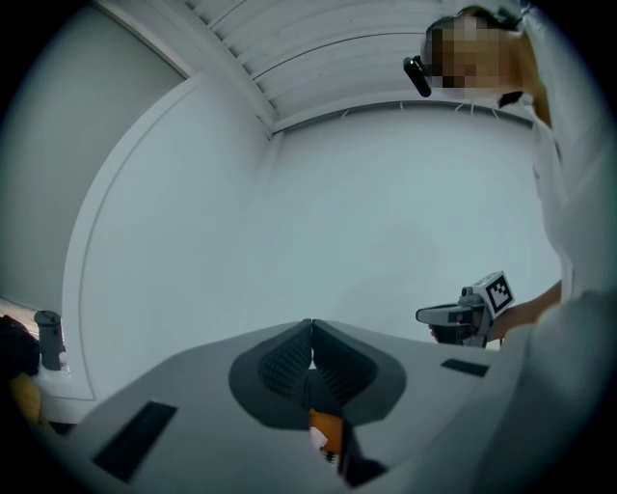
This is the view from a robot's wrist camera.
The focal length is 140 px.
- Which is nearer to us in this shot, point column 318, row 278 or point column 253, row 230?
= point column 318, row 278
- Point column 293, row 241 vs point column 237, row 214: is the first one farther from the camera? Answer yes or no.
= No
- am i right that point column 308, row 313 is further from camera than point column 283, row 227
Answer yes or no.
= No
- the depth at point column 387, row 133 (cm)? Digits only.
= 92.1
